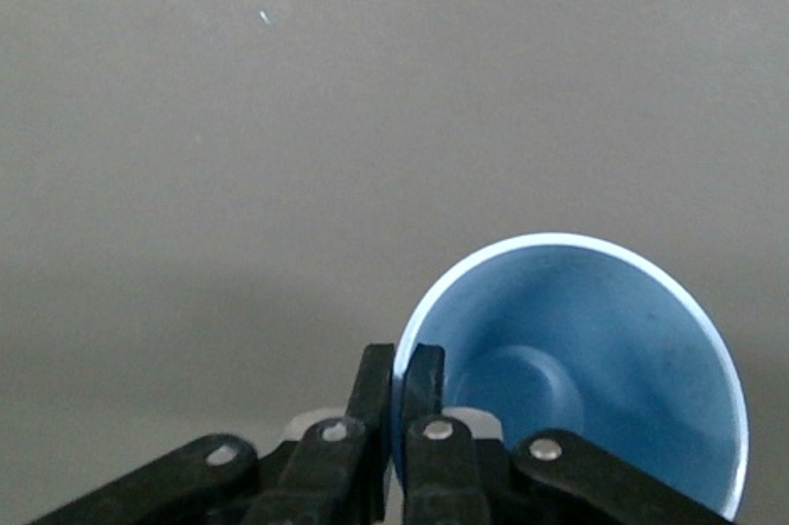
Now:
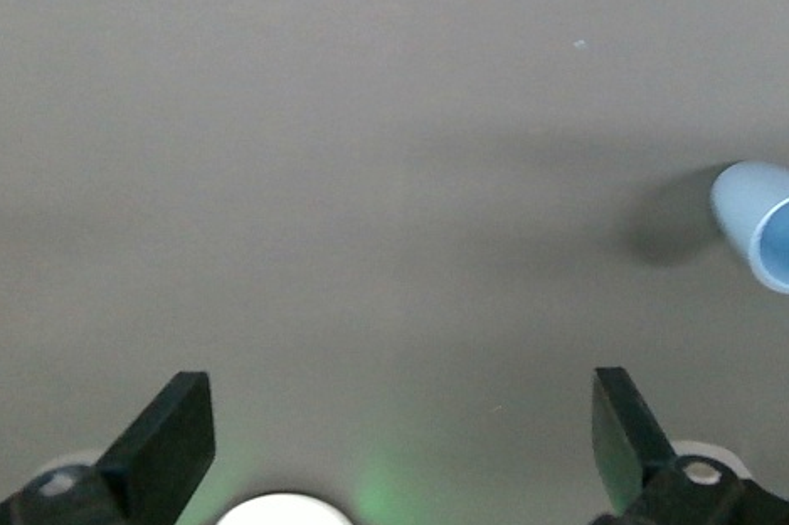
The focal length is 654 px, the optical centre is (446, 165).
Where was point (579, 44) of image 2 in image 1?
[261, 13]
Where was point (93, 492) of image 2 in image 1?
on the gripper
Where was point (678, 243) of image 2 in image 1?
hidden
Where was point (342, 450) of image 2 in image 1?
out of view
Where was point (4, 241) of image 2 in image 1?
out of view
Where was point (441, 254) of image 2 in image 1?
[47, 317]
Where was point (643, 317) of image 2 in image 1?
hidden
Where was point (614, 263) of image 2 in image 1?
[315, 356]
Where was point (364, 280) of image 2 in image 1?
out of view
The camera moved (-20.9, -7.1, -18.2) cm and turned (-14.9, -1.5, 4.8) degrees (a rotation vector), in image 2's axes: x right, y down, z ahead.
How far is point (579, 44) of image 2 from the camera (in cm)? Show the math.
Same point in image 1: (261, 13)
Lens distortion: small
Without the rotation = (261, 13) rotated by (14.9, 1.5, -4.8) degrees = (241, -163)
Disparity in x = 241 − 579 = -338 px
Pixels from centre = 241 − 446 = -205 px
Depth = (focal length × move right − pixels from centre × move ahead) ÷ disparity = (654 × (-20.9) − (-205) × (-18.2)) ÷ (-338) = (-13668.6 − 3731) ÷ (-338) = -17399.6 ÷ (-338) = 51.5 cm
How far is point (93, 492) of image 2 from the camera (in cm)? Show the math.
Same point in image 1: it moves with the camera, so can't triangulate
Estimated depth ≈ 10.3 cm
